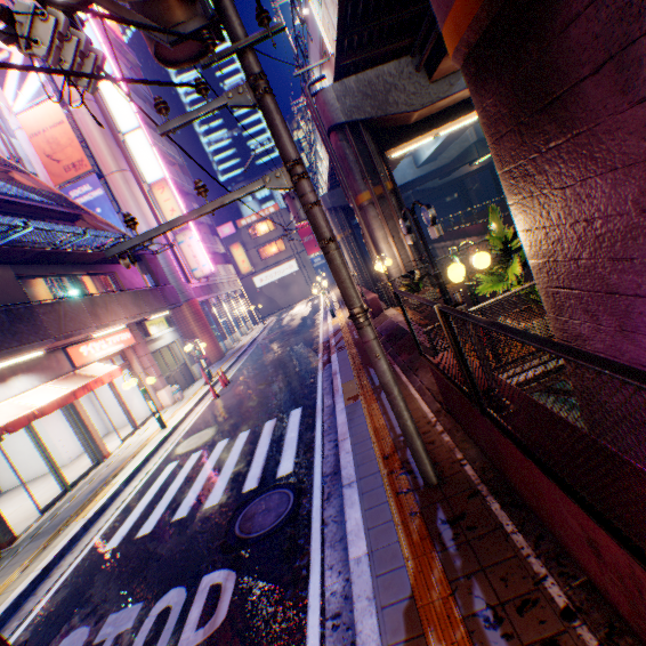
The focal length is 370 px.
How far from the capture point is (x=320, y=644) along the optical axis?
11.6ft

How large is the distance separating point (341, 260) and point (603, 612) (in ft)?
12.0

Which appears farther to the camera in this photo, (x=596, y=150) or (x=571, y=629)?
(x=596, y=150)

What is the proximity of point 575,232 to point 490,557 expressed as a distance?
3.34 m

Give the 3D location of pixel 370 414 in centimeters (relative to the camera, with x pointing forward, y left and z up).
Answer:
(722, -95, -182)

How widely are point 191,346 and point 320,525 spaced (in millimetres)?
15636

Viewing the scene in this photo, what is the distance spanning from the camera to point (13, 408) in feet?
31.9

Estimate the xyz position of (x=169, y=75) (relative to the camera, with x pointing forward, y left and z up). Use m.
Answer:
(70.93, 29.48, 47.61)

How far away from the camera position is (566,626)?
2617 millimetres

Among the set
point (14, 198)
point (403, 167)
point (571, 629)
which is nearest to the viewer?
point (571, 629)

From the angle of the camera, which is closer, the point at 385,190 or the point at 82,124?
the point at 385,190

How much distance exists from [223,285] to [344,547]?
30.6 meters

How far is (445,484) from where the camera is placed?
4.51 m

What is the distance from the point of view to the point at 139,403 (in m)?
17.3

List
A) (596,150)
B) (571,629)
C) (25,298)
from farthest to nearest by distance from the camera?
1. (25,298)
2. (596,150)
3. (571,629)

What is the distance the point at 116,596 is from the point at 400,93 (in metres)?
16.9

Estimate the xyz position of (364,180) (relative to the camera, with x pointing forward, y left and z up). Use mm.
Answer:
(15086, -1746, 5890)

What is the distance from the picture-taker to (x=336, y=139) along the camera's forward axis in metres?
15.2

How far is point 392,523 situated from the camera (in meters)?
4.29

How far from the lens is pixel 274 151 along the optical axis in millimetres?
73074

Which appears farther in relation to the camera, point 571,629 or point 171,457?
point 171,457

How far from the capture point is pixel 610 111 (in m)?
2.82

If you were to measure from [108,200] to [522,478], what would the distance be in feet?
84.6
